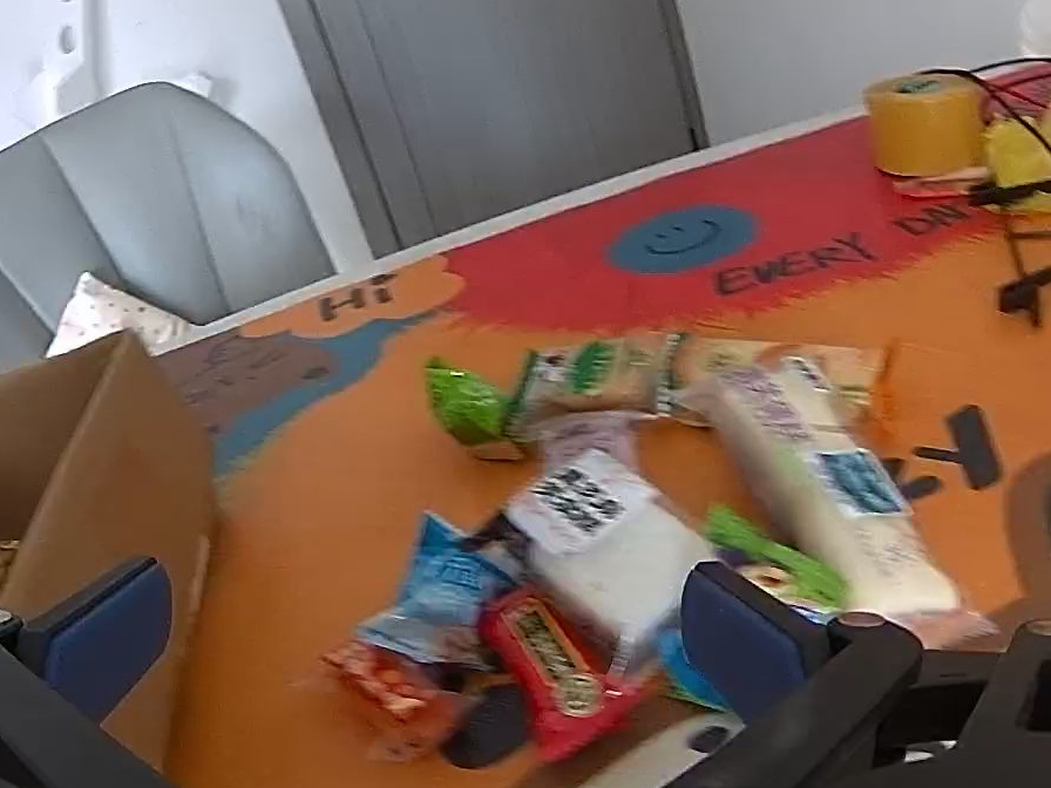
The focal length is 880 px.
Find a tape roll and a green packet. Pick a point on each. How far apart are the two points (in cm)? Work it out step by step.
Tape roll: pixel (926, 122), depth ≈ 47.0 cm
Green packet: pixel (469, 407), depth ≈ 37.9 cm
Offset in the image plane ≈ 34.0 cm
Depth offset = 47.0 - 37.9 = 9.1 cm
Straight-line distance = sqrt(offset in the image plane^2 + depth offset^2) = sqrt(34.0^2 + 9.1^2) = 35.2 cm
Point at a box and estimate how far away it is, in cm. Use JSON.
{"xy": [79, 455], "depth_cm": 29.5}
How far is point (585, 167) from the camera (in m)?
2.115
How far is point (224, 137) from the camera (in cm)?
103.9
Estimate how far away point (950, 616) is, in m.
0.222
